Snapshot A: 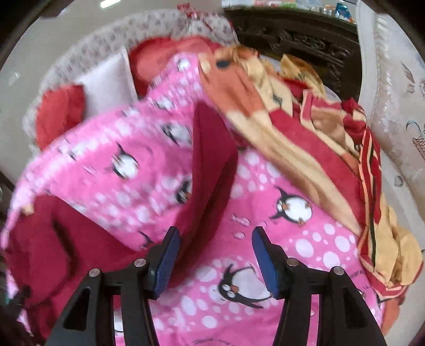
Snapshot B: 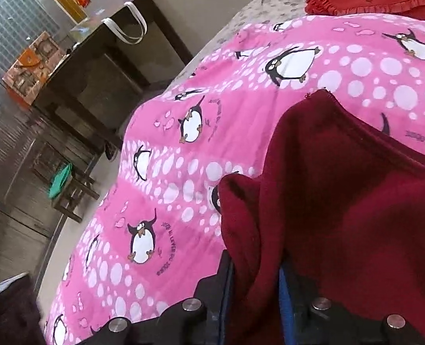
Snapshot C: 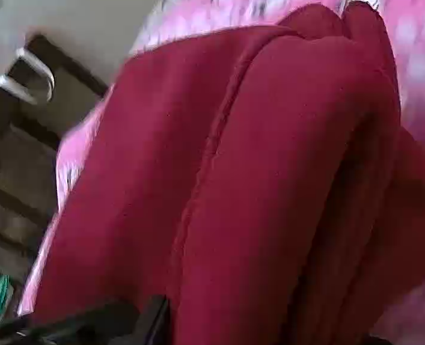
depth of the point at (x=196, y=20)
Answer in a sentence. The point at (x=196, y=20) sits 39.9 centimeters from the camera.
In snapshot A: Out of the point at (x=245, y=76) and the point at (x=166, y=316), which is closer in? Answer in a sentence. Of the two, the point at (x=245, y=76) and the point at (x=166, y=316), the one nearest the camera is the point at (x=166, y=316).
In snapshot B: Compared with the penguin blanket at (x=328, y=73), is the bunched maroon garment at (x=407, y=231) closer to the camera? yep
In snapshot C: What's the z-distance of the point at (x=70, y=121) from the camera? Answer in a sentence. In camera coordinates, the point at (x=70, y=121) has a depth of 224.6 centimeters.
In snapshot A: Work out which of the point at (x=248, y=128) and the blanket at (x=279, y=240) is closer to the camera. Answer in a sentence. Of the blanket at (x=279, y=240) and the point at (x=248, y=128), the one nearer the lens is the blanket at (x=279, y=240).
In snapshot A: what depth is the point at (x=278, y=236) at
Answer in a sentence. In camera coordinates, the point at (x=278, y=236) has a depth of 17.4 centimeters.
